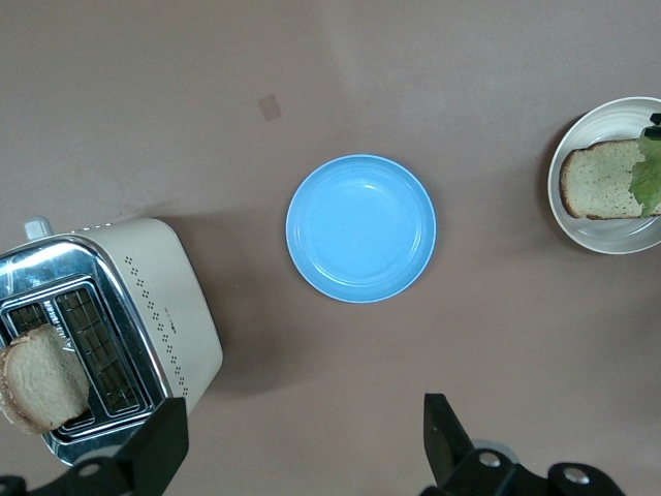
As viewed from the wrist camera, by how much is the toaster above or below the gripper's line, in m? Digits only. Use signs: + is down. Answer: -0.009
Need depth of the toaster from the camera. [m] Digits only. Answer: 0.391
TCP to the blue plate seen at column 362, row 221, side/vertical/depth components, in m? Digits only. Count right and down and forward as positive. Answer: [+0.048, -0.070, +0.387]
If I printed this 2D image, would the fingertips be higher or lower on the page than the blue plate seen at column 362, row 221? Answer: lower
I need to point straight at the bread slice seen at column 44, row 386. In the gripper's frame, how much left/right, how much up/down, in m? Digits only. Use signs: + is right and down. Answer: [-0.276, +0.090]
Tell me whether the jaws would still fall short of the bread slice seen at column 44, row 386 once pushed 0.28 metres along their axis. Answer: no
